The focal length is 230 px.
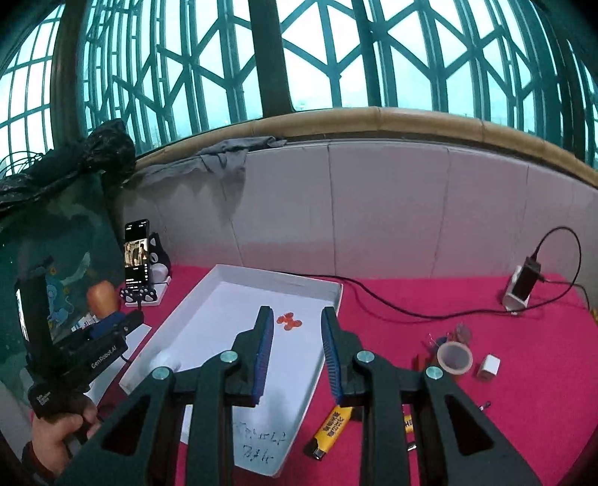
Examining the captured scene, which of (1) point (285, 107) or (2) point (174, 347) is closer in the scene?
(2) point (174, 347)

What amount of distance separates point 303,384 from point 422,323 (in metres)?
0.206

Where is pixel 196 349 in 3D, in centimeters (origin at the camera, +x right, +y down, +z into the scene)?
(-16.0, 15.4, 31.9)

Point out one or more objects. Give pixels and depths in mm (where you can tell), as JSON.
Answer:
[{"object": "yellow lighter", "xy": [334, 426], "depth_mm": 201}, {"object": "white wall", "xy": [373, 209], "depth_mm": 361}, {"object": "tape roll", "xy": [453, 356], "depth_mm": 216}, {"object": "white plug", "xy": [490, 368]}]

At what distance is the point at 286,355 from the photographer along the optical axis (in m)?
0.306

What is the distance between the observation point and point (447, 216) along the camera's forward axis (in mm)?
333

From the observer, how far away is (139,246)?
417mm

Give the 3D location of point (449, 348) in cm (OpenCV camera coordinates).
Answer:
(19.0, 11.9, 22.2)

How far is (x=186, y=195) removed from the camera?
0.424 m

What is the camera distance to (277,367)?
0.954 ft

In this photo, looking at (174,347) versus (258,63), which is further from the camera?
(258,63)

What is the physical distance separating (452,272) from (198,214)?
1.734ft

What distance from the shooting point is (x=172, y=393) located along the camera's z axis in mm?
59

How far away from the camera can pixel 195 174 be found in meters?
0.395

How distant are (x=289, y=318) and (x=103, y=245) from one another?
509mm

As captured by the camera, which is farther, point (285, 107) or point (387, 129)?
point (285, 107)

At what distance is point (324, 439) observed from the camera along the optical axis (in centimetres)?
19.0

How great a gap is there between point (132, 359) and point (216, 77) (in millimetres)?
701
